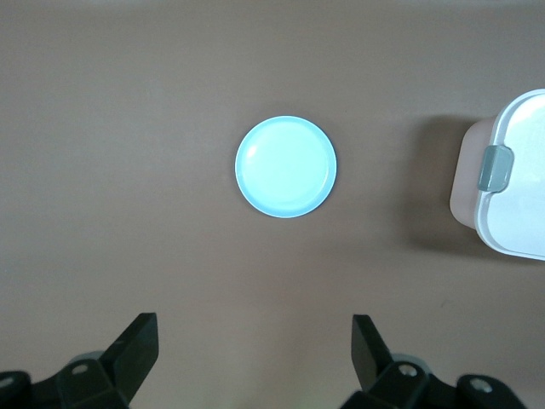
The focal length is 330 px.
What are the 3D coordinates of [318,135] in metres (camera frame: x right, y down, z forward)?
(0.079, -0.133, 0.599)

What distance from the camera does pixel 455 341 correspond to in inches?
25.92

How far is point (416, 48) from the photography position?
1.936 feet

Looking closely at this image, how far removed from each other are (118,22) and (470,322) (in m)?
0.883

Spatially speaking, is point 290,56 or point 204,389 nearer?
point 290,56

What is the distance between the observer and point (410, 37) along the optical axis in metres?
0.588

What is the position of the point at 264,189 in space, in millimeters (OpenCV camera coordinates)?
(-20, -35, 620)

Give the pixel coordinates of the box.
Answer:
(509,183)

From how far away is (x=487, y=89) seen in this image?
59.6 cm

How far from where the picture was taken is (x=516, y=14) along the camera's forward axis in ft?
1.903

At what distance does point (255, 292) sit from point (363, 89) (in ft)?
1.436

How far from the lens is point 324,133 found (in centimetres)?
61.4

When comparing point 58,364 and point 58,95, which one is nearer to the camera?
point 58,95

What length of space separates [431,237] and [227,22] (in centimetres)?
55.1

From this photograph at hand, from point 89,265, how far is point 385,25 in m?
0.723

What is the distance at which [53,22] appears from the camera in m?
0.599

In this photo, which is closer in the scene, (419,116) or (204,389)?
(419,116)

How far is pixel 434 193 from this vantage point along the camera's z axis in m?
0.622
